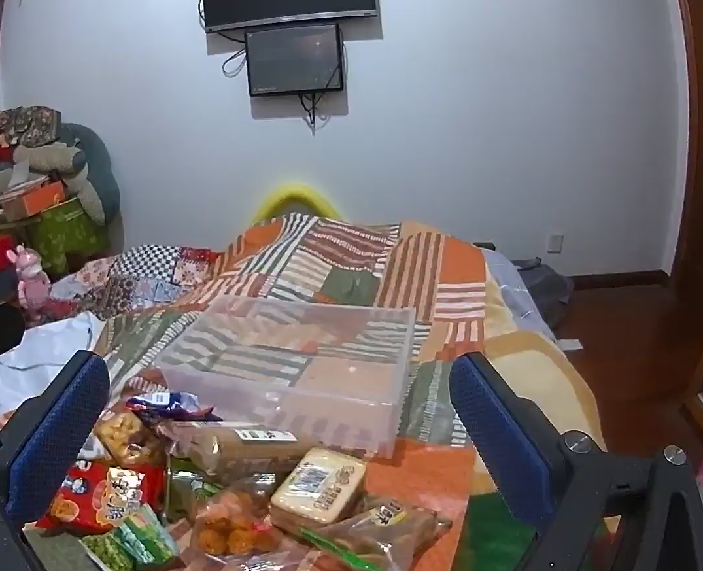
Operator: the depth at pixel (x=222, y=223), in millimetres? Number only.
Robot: 1774
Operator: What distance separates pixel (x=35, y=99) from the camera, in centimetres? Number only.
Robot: 146.1
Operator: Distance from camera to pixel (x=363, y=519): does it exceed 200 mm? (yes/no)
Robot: yes
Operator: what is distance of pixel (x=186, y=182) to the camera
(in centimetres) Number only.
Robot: 168.5
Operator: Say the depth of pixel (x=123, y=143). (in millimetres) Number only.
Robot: 1594
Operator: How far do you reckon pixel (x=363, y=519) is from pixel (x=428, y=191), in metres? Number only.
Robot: 1.616
